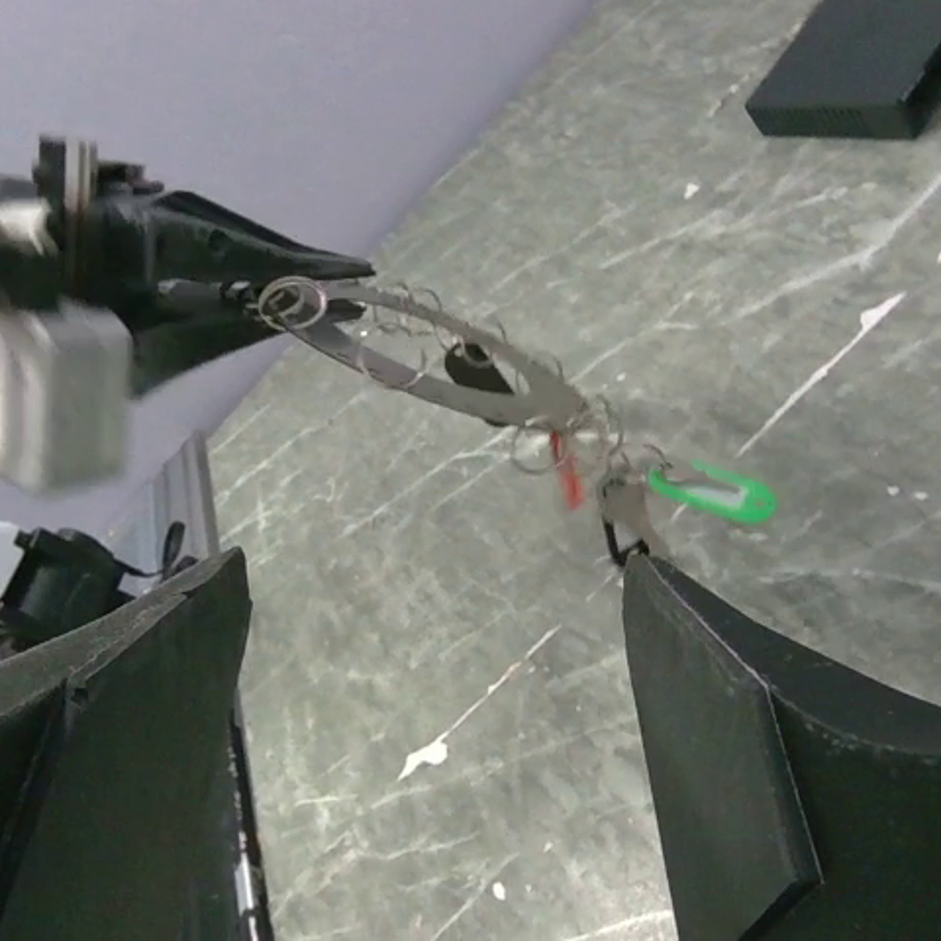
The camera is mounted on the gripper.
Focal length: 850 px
Q1. How far is the green key @ <708, 493> laterally from where the fingertips are?
[1] 113 millimetres right [2] 113 millimetres left
A1. [1] 113 millimetres right

Q2. What's the distance to the green key @ <708, 493> from the camera position?
[1] 96 millimetres [2] 774 millimetres [3] 386 millimetres [4] 193 millimetres
A2. [3] 386 millimetres

